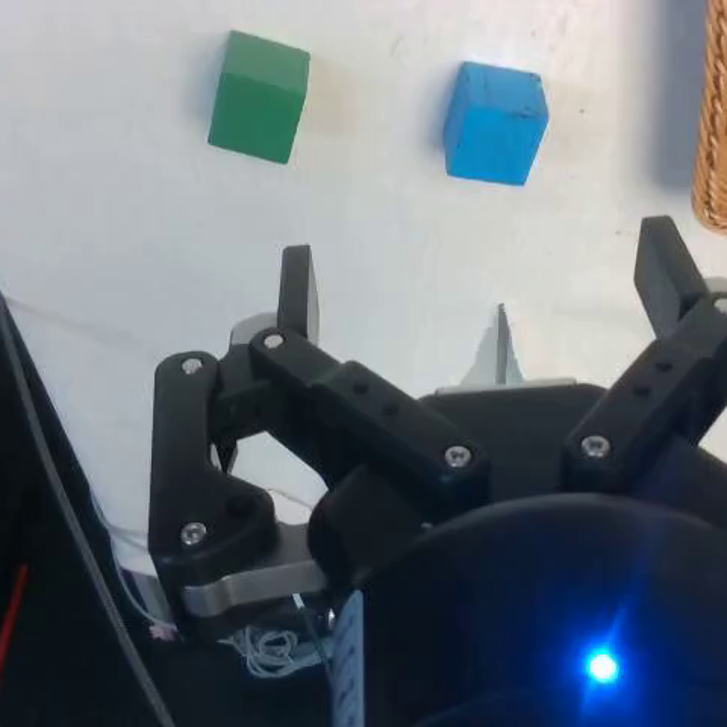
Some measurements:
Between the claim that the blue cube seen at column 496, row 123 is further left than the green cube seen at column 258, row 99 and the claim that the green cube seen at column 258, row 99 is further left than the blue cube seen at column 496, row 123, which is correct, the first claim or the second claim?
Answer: The second claim.
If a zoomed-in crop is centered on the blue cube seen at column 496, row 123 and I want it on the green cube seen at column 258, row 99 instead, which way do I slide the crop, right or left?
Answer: Left.
